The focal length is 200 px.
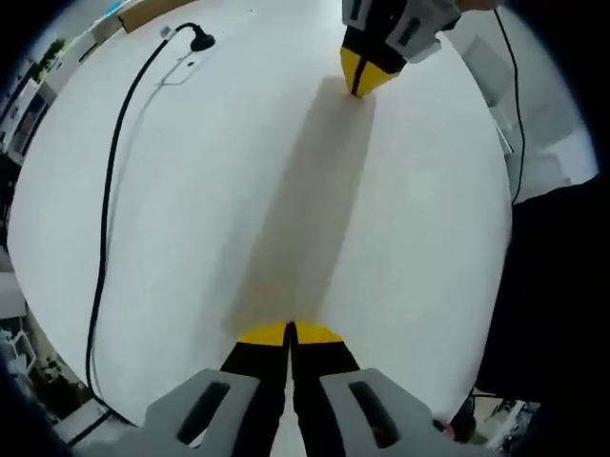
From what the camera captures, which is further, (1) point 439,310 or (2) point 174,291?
(1) point 439,310

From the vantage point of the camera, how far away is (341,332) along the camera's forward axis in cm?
14.8

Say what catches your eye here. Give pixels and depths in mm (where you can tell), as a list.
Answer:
- plain white counter (191, 209): 149 mm
- black plug (201, 40)
- black cable (109, 181)

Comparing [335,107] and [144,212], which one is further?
[335,107]

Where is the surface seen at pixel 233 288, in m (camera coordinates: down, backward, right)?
(0.046, -0.144, -0.048)

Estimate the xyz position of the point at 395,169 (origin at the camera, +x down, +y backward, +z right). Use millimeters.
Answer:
(-58, -175, 96)

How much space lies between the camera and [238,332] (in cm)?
14.0

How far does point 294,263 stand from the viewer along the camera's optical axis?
15.2 cm

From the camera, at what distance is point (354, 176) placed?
0.168m

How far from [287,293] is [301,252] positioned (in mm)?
34

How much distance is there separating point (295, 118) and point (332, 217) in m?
0.100

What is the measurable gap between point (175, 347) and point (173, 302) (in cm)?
4.3

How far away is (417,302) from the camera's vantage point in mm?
159

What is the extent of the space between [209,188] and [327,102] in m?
0.145

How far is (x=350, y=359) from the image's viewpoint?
6.5 centimetres

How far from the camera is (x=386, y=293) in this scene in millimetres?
157

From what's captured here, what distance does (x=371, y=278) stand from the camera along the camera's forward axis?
15.7 centimetres

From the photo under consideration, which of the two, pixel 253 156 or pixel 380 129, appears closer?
pixel 253 156
